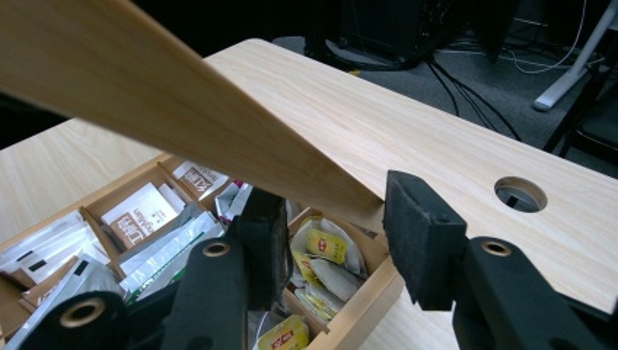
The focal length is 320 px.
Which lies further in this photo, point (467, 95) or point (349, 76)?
point (467, 95)

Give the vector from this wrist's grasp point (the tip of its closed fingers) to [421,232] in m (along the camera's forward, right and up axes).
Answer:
(-0.037, 0.018, -0.007)

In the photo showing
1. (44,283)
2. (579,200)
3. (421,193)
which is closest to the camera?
(421,193)

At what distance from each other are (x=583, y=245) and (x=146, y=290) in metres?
0.37

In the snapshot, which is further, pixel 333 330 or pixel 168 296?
pixel 333 330

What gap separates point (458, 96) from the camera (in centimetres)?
152.8

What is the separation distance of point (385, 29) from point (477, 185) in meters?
1.51

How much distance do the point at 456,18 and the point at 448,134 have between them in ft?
5.77

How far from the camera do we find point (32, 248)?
0.777 feet

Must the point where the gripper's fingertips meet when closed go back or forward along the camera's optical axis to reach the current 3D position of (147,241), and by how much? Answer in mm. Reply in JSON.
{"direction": "forward", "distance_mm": 113}

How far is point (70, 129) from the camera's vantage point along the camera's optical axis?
0.46m

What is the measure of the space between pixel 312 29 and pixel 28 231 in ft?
5.16

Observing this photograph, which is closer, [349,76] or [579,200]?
[579,200]

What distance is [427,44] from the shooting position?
65.92 inches

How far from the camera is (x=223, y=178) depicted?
276 millimetres

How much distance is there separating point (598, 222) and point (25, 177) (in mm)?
647

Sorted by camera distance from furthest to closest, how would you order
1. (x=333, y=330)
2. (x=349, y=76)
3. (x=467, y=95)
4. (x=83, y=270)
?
(x=467, y=95) → (x=349, y=76) → (x=83, y=270) → (x=333, y=330)

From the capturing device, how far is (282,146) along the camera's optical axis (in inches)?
2.38

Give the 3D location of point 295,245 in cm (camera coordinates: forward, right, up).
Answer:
(24.5, -1.0, -5.5)

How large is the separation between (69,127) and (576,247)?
0.64 meters

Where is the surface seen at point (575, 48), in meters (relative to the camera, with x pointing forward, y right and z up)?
(1.624, 1.376, 0.650)

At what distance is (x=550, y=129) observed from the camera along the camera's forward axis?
1.33m

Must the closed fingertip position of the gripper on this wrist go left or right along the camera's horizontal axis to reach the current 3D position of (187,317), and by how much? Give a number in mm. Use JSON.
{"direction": "left", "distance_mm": 28}

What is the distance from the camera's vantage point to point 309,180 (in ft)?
0.24

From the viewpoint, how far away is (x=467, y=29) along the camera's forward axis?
190.4cm

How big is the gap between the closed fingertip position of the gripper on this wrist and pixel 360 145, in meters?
0.30

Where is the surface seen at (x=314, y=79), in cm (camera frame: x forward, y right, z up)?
(51.8, 1.0, 15.6)
